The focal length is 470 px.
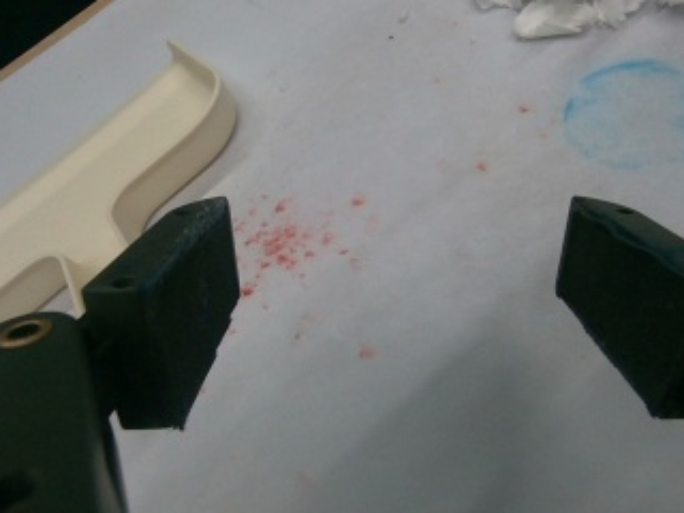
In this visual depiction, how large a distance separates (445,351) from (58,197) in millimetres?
217

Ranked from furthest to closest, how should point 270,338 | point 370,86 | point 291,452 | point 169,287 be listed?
point 370,86 → point 270,338 → point 291,452 → point 169,287

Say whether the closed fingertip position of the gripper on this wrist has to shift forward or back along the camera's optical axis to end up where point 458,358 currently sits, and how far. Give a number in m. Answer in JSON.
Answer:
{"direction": "forward", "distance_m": 0.019}

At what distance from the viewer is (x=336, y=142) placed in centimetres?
19.2

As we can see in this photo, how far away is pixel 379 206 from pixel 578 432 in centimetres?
9.4

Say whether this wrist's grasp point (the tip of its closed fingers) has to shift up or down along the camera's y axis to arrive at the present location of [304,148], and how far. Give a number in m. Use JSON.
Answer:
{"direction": "up", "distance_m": 0.041}

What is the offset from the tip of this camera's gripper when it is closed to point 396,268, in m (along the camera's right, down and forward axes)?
(0.005, 0.008, 0.042)

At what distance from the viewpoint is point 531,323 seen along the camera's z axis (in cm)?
12.4

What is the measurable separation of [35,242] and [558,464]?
242 mm

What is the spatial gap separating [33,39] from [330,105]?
1.713 meters

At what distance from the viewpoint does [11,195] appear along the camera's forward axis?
26.4cm

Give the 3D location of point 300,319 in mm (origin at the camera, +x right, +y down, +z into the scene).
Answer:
(-13, 21, 153)

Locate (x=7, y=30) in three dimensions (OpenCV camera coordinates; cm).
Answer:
(-100.3, -68.0, 146.5)

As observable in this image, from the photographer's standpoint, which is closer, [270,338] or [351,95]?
[270,338]

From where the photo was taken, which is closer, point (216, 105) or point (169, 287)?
point (169, 287)

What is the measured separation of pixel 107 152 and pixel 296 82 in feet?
0.355

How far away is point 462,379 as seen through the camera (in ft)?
0.403

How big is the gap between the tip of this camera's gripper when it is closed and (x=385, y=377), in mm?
46

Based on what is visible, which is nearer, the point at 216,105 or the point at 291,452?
the point at 291,452

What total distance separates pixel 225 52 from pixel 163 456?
216mm

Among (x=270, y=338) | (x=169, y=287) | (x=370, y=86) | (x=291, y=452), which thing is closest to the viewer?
(x=169, y=287)

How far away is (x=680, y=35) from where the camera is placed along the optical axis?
0.510 feet

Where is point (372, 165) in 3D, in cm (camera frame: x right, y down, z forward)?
(1.2, -3.5, 17.7)

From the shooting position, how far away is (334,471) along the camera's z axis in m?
0.123

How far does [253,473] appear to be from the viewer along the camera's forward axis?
13.1cm

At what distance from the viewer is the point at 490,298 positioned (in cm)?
13.2

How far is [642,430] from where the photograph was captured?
10.1 centimetres
